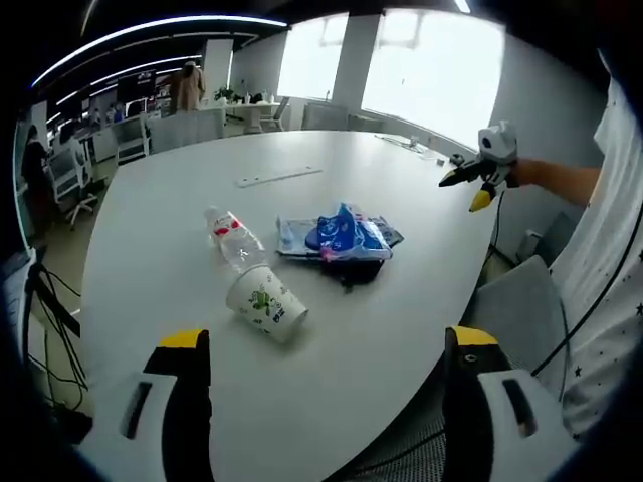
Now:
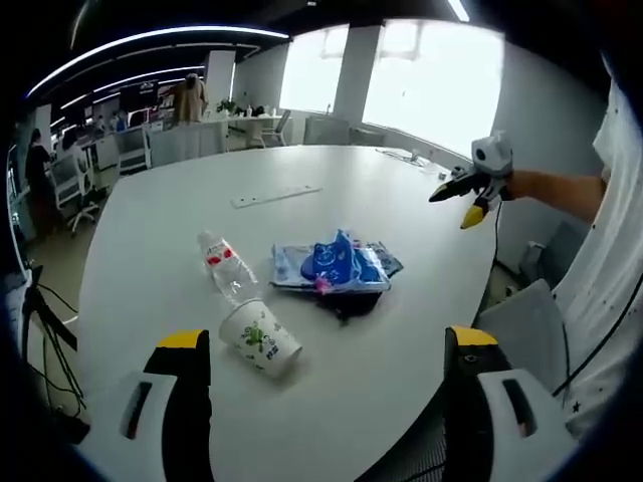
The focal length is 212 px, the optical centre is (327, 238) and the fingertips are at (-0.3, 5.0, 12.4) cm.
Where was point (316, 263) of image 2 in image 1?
[320, 234]
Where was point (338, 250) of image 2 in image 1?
[340, 222]
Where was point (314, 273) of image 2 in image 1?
[319, 243]
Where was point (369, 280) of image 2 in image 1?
[372, 248]
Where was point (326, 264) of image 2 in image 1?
[329, 235]
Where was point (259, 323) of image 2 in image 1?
[266, 287]
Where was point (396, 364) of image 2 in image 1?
[399, 329]
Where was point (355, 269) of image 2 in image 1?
[358, 237]
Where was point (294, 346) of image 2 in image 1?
[301, 309]
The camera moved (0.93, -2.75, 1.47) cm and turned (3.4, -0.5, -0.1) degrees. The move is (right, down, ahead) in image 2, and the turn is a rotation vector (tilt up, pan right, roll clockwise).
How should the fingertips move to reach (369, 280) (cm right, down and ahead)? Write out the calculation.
Same point in image 1: (372, 248)
Lens distortion: too large to triangulate
Depth by eye: about 30.9 cm
Right of the camera: about 6.4 cm
Down from the camera: about 6.3 cm
Offset = (right, down, depth) - fingertips = (6.4, 6.3, 30.9) - (-0.3, 5.0, 12.4) = (6.7, 1.3, 18.5) cm
Between the fingers? no
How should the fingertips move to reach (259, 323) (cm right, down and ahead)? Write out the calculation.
Same point in image 1: (266, 287)
Lens distortion: too large to triangulate
Depth by eye: about 21.2 cm
Right of the camera: about -7.5 cm
Down from the camera: about 9.4 cm
Offset = (right, down, depth) - fingertips = (-7.5, 9.4, 21.2) - (-0.3, 5.0, 12.4) = (-7.2, 4.4, 8.8) cm
Between the fingers? no
